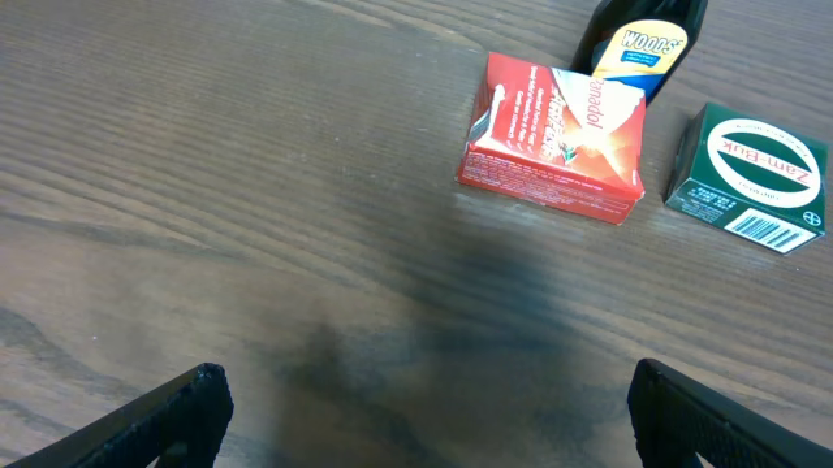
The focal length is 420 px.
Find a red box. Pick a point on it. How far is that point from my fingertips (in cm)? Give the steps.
Where the fingertips would meet: at (415, 384), depth ~ 9.5 cm
Red box: at (553, 144), depth ~ 19.9 cm
Forward = object depth - fingertip depth = 19.9 - 9.5 = 10.4 cm
Right of the fingertips ~ 6.4 cm
Down from the fingertips ~ -7.6 cm
Straight-line distance = sqrt(forward**2 + right**2 + down**2) = sqrt(10.4**2 + 6.4**2 + (-7.6)**2) = 14.4 cm
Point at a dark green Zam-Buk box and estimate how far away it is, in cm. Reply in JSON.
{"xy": [747, 181], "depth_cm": 20.6}
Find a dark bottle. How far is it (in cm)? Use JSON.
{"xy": [643, 31], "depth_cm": 20.1}
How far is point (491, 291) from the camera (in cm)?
19.6
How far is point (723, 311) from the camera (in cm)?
19.9
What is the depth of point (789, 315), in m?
0.200
